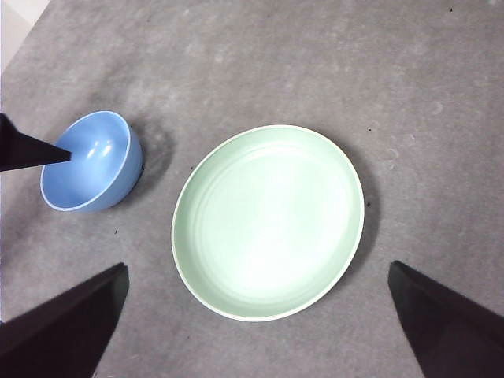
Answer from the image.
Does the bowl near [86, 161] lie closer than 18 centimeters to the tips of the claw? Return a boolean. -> false
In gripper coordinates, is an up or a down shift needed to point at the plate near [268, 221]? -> down
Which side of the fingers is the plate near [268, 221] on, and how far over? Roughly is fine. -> 1 centimeter to the right
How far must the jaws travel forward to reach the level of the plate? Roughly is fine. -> 22 centimeters
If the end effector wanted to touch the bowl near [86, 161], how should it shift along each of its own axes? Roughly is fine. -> left by 23 centimeters, down by 7 centimeters, forward by 36 centimeters
